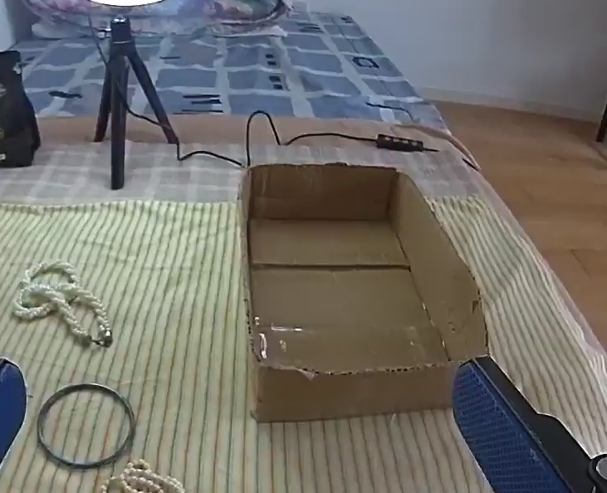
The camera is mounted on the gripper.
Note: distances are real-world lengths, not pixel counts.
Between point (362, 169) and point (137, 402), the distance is 32 cm.
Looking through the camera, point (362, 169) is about 52 cm away.
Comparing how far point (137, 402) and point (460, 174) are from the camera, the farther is point (460, 174).
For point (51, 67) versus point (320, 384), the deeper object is point (51, 67).
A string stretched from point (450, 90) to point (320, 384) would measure 184 cm.
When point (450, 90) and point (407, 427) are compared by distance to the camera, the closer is point (407, 427).
